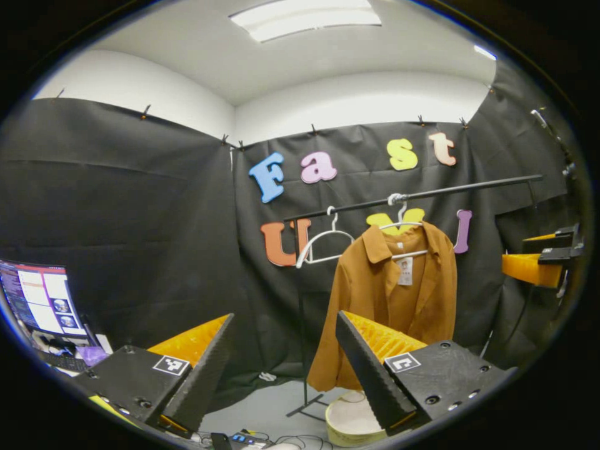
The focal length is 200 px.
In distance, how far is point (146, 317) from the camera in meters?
0.599

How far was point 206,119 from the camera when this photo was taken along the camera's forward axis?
1502 millimetres

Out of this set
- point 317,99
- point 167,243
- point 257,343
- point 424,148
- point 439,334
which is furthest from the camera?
point 317,99

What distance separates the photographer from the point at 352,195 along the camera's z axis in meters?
1.090

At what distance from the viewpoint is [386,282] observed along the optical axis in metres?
0.443

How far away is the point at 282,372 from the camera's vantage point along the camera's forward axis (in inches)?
42.82

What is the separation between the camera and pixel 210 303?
3.065 ft

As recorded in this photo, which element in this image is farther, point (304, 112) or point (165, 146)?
point (304, 112)

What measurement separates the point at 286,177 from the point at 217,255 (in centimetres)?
65.5

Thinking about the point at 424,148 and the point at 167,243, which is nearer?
the point at 167,243

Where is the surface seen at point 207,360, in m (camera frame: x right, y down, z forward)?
(-0.046, 0.078, 0.072)

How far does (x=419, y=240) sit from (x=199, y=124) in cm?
186.7

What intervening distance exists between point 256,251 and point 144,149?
0.934 m

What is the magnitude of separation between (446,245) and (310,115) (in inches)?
64.71

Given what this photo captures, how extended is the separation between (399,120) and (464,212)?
0.782 metres

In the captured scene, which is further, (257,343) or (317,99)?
(317,99)

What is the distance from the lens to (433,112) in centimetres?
118.2

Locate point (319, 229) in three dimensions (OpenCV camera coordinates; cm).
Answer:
(10.8, 2.5, 111.0)

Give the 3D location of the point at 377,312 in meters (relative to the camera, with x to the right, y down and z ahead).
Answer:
(0.207, 0.261, 0.461)

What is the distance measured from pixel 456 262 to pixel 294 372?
4.434 ft

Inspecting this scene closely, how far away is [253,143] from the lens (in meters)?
1.275

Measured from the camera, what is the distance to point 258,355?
112.4cm

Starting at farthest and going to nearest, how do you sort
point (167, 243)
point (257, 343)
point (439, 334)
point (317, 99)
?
point (317, 99) → point (257, 343) → point (167, 243) → point (439, 334)
